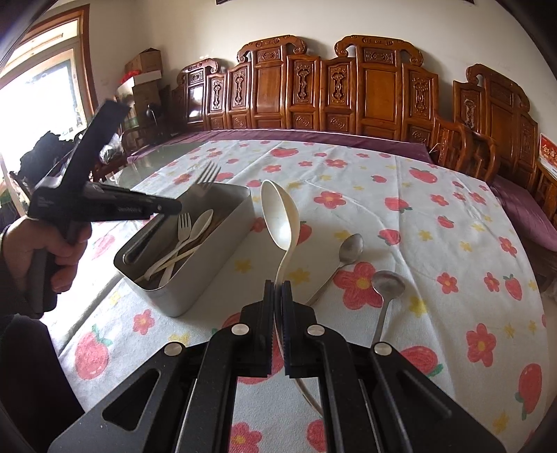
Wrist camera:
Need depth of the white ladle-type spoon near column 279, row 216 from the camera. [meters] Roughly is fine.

0.16 meters.

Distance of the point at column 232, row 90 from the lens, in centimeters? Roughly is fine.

130 centimeters.

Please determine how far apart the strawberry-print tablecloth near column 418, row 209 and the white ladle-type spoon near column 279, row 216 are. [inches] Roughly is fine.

12 inches.

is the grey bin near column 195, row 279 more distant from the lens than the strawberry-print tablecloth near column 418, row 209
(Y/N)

N.

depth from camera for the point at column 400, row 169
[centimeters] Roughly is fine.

46 centimeters.

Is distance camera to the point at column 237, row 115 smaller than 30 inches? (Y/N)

N.

